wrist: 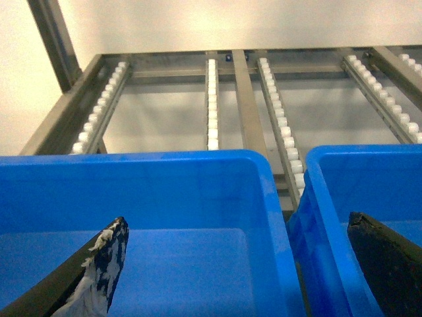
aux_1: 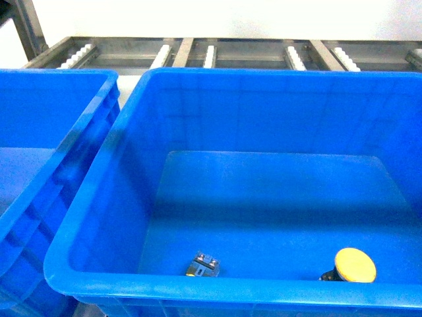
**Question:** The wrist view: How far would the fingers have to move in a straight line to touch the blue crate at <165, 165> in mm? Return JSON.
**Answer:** {"value_mm": 228}

